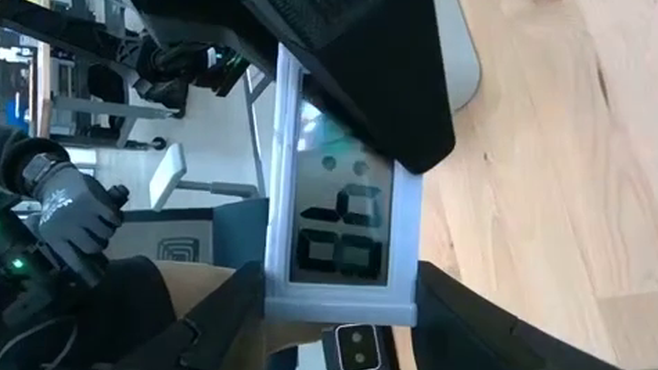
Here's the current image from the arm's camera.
the spot at pixel (205, 233) camera distance ... 152.0cm
the spot at pixel (445, 280) camera distance ... 9.5cm
the spot at pixel (570, 194) camera distance ... 29.8cm
the spot at pixel (495, 269) camera distance ... 33.6cm
the spot at pixel (409, 108) camera distance ... 9.5cm
the spot at pixel (313, 290) camera distance ... 9.3cm
